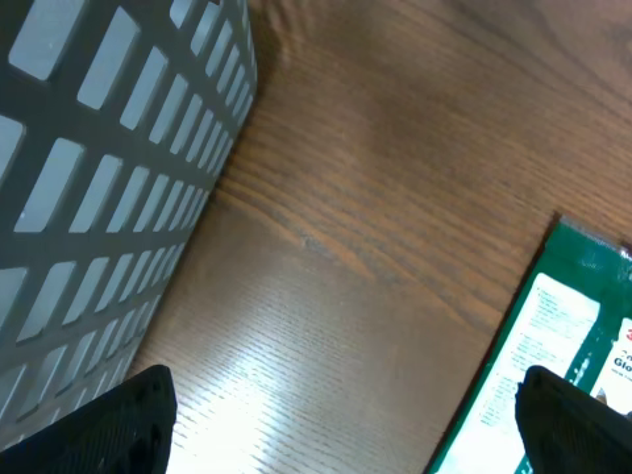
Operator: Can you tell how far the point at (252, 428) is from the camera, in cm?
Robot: 32.5 cm, roughly.
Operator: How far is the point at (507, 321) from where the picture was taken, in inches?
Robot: 12.2 in or so.
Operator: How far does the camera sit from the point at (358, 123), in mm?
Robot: It's 324 mm away.
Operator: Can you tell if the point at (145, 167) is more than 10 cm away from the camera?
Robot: yes
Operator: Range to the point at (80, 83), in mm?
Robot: It's roughly 110 mm from the lens.
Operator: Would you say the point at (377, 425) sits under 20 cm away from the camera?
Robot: no
